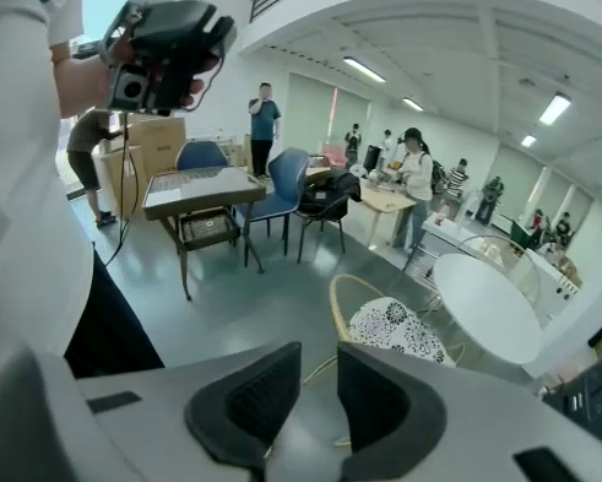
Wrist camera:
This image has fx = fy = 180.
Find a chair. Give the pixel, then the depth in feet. (400,326), 1.8 feet
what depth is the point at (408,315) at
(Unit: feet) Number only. 1.9
